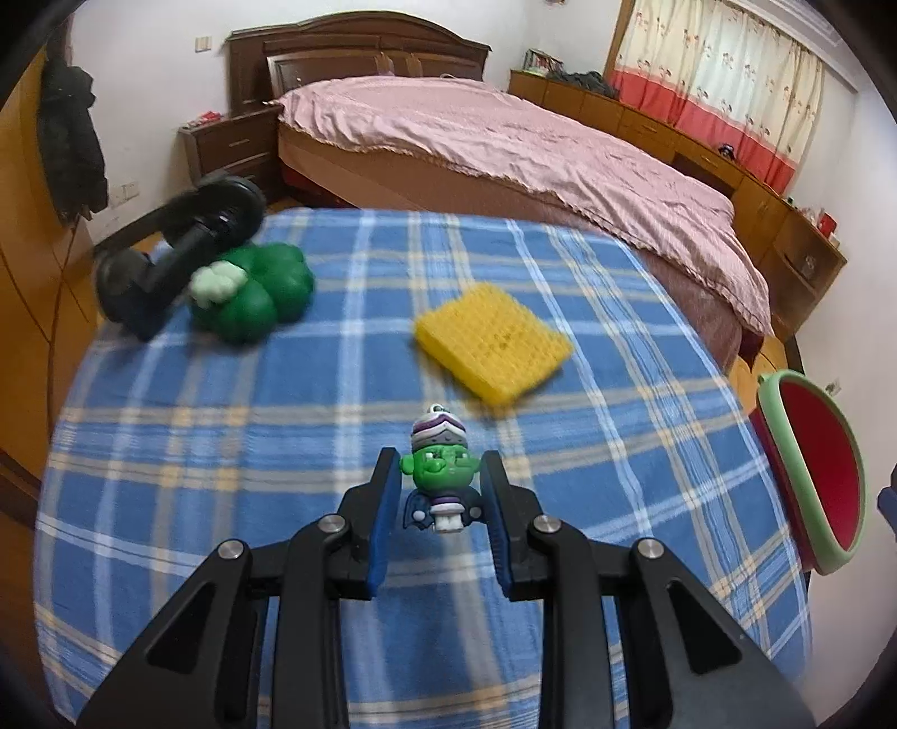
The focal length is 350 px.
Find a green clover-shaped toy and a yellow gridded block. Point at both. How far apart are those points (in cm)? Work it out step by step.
Green clover-shaped toy: pixel (258, 291), depth ≈ 19.2 cm
Yellow gridded block: pixel (493, 342), depth ≈ 20.9 cm
Difference in the image plane ≈ 15.2 cm
Depth difference = 20.9 − 19.2 = 1.7 cm
Distance = √(difference in the image plane² + depth difference²) = √(15.2² + 1.7²) = 15.3 cm
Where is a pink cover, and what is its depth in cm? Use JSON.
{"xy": [504, 146], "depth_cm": 80.9}
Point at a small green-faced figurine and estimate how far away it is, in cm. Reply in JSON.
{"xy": [434, 476], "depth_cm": 10.8}
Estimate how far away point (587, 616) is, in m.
0.048
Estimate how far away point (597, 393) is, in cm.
21.2
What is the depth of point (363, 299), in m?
0.237
